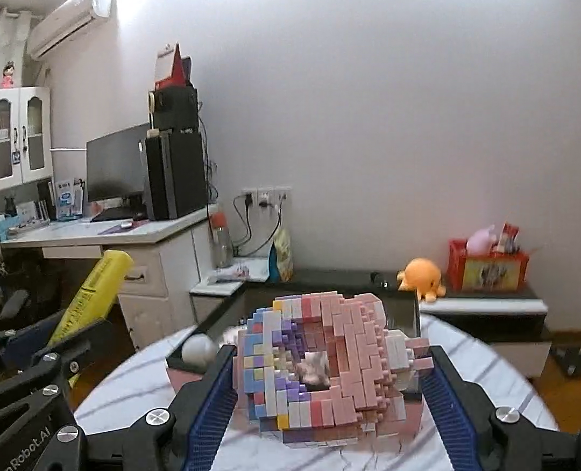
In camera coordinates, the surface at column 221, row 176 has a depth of 160 cm.
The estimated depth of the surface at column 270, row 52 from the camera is 139 cm.
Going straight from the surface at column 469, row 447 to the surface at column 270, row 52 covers 162 cm.
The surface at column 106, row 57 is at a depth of 163 cm.
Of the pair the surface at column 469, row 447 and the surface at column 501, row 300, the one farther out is the surface at column 501, row 300.
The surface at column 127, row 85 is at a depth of 163 cm.
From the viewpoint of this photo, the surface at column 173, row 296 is 124 cm away.
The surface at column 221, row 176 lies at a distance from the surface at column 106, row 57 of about 119 cm.
